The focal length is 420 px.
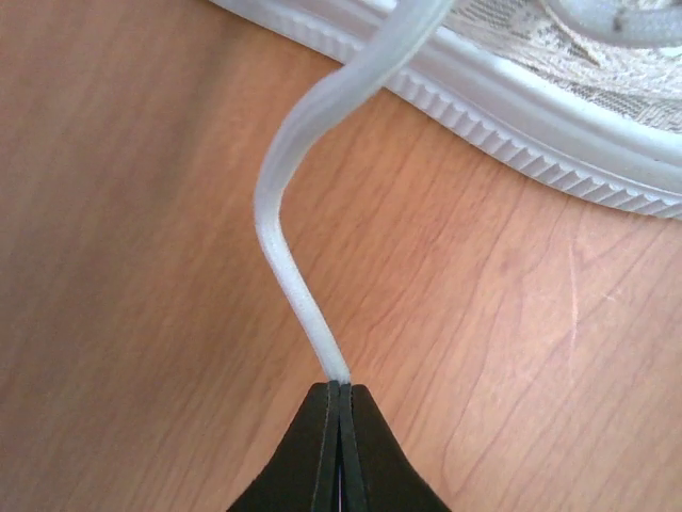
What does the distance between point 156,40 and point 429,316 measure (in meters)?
0.139

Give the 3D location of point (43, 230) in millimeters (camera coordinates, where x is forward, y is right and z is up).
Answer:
(157, -112, 10)

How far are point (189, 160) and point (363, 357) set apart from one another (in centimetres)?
9.5

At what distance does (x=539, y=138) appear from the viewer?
127 millimetres

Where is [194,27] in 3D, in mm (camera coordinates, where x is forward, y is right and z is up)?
(146, -50, 82)

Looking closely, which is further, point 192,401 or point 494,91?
point 192,401

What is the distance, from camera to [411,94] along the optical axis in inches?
5.43

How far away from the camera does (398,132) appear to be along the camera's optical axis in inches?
5.65

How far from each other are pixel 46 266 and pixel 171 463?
0.294ft

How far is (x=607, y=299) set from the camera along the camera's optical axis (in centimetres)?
14.2

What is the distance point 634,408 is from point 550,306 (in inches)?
1.83

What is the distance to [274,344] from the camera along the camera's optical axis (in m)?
0.153

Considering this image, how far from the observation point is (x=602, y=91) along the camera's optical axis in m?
0.116

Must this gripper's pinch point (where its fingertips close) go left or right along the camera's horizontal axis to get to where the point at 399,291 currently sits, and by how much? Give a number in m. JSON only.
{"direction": "right", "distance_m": 0.021}

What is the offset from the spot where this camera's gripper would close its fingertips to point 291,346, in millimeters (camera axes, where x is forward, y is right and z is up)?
(57, -17, 2)

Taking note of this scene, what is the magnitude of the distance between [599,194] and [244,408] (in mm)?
144

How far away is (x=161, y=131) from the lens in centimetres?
15.0

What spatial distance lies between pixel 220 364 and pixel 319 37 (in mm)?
120

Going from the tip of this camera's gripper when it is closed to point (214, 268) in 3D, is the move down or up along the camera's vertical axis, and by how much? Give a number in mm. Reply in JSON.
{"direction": "up", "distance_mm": 31}

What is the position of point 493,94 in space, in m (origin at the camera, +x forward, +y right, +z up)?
(0.124, 0.047, 0.049)

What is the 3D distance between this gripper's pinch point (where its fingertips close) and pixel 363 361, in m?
0.056

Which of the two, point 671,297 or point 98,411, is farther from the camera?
point 98,411

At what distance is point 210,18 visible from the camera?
14.6cm

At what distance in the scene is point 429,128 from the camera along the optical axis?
0.142m
